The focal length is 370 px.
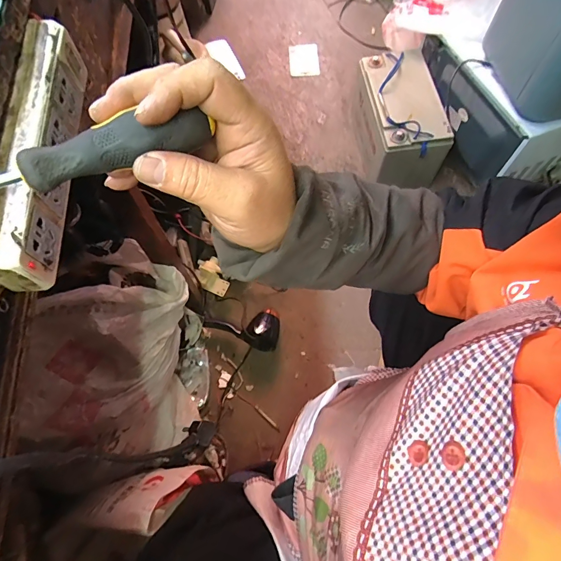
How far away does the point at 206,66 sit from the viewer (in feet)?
0.64

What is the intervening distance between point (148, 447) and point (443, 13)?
5.160ft

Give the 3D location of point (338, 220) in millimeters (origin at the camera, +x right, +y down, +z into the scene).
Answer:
(45, -46, 289)

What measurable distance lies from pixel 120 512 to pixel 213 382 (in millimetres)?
343

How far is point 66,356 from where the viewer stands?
66.8 centimetres

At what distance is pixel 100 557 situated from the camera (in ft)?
2.49

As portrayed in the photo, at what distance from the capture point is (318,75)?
56.22 inches

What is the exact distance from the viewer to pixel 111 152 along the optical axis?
207mm

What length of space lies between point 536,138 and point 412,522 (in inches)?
39.22

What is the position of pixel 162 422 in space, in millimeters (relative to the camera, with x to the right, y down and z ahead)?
(-276, 332, 870)

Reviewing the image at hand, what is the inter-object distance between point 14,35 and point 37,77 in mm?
35

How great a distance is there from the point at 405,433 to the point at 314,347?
748 millimetres

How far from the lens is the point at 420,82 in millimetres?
1060

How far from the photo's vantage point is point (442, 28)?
1.20m

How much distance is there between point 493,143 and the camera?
3.351 feet

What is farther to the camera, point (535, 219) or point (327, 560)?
point (327, 560)

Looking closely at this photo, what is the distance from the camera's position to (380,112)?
39.14 inches

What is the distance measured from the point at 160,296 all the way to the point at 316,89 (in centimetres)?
102.2

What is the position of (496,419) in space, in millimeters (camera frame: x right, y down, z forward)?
(124, 80, 215)

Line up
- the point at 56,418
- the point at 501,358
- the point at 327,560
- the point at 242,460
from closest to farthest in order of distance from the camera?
the point at 501,358 < the point at 327,560 < the point at 56,418 < the point at 242,460

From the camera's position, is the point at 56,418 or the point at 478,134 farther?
the point at 478,134

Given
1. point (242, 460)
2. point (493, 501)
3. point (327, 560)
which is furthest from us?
point (242, 460)

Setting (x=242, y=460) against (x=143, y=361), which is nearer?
(x=143, y=361)
